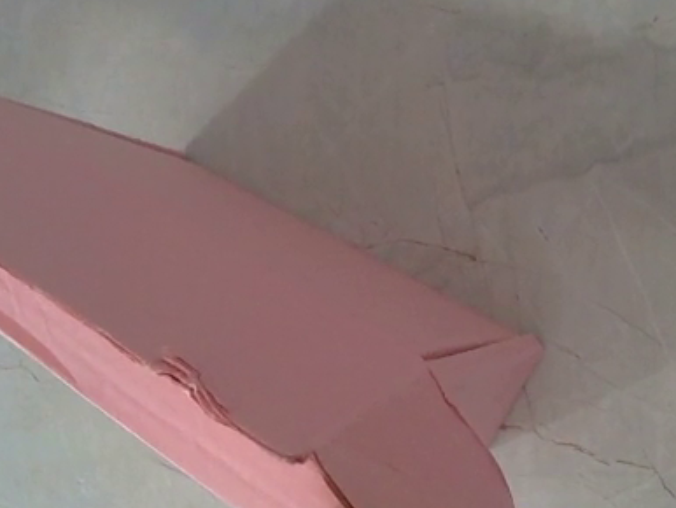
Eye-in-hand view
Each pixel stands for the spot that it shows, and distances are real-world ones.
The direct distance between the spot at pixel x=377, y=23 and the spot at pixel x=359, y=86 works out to 0.9 inches.
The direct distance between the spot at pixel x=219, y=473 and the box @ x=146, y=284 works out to 1.7 inches.
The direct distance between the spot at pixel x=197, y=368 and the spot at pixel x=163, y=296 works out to 0.8 inches.
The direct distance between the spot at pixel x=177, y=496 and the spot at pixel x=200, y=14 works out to 7.2 inches.
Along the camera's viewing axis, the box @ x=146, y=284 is 4.5 inches out.
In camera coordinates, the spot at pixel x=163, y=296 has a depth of 4.4 inches.
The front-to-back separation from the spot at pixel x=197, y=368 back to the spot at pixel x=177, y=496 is 6.6 inches.
